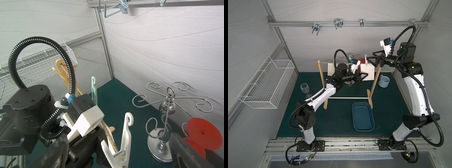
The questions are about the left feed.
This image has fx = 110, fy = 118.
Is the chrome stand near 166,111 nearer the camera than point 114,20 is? Yes.
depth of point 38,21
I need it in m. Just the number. 0.59
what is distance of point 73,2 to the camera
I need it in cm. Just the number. 63
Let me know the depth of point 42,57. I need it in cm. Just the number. 66
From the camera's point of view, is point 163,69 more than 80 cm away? No.
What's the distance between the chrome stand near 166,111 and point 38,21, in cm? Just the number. 72
